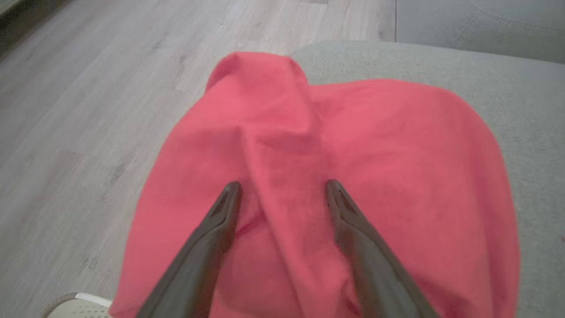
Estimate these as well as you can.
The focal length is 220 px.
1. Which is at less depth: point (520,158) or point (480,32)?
point (520,158)
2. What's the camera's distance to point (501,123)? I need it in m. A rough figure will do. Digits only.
0.17
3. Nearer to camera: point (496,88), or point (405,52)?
point (496,88)
